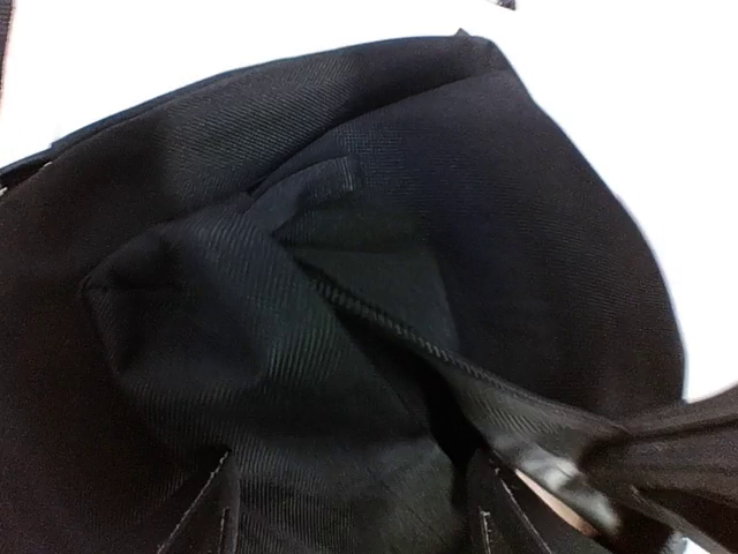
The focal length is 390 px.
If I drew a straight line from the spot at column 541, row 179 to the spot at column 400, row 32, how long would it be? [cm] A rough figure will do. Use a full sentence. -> distance from the spot at column 541, row 179 to the spot at column 400, row 32 is roughly 27 cm
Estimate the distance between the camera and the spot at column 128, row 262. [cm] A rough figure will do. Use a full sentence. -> The spot at column 128, row 262 lies at roughly 9 cm from the camera.
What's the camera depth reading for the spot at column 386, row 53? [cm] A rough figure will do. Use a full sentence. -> The spot at column 386, row 53 has a depth from the camera of 13 cm.
